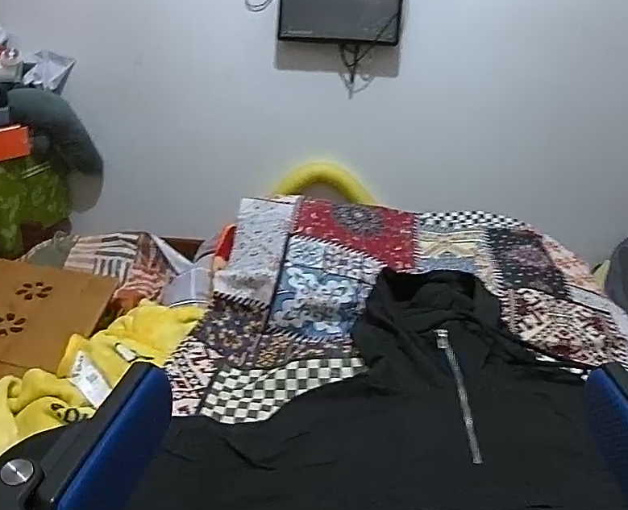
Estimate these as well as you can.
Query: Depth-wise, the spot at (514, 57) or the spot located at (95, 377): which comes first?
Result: the spot located at (95, 377)
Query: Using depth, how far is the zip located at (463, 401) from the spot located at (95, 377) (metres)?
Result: 0.425 meters
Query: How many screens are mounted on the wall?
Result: There is one screen on the wall.
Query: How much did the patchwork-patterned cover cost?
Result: Can't tell from the photo
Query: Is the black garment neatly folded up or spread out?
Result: Spread out
